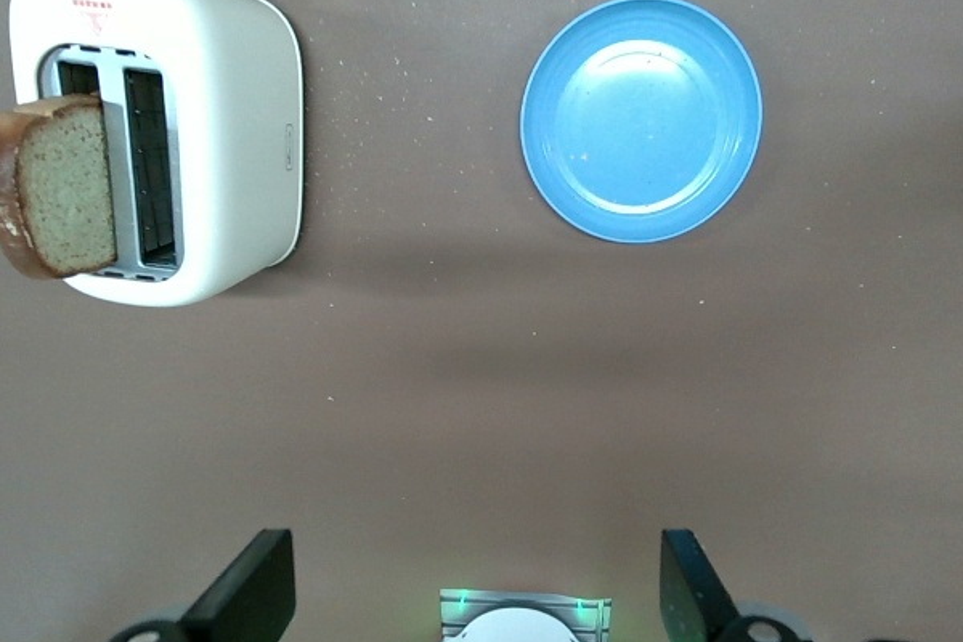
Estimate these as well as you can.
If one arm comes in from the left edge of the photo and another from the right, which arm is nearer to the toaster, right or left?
left
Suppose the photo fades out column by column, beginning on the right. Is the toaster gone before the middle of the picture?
no
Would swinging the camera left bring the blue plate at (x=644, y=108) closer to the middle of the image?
no
